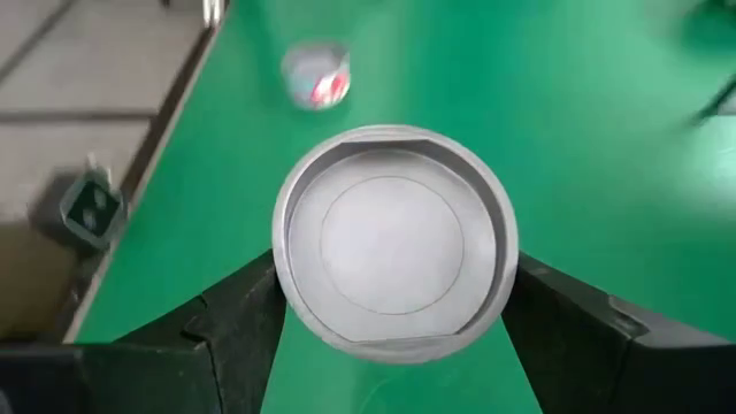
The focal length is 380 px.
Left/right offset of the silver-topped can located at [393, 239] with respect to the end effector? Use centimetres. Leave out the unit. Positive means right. -0.3
